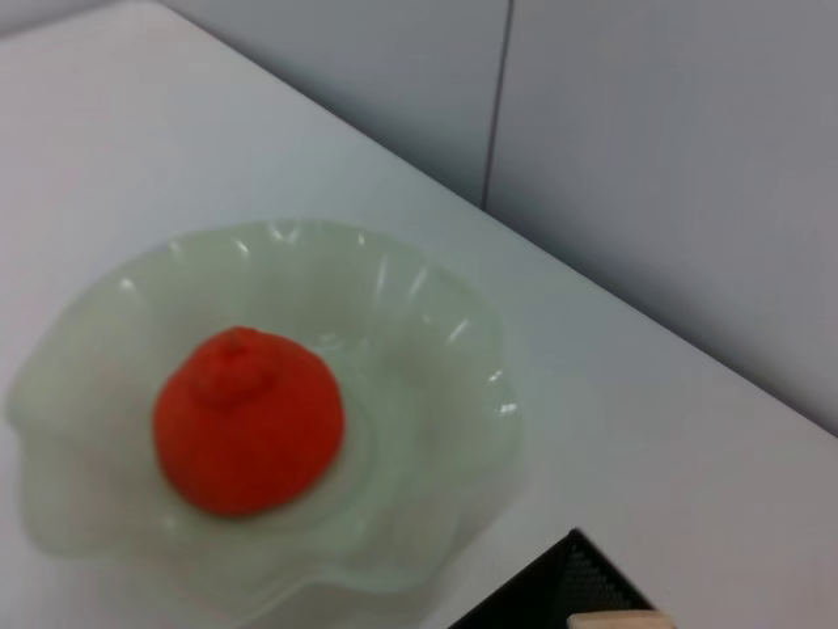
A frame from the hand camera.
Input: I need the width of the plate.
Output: 0.233 metres
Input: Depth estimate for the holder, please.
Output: 0.262 metres
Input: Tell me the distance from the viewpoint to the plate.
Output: 0.434 metres
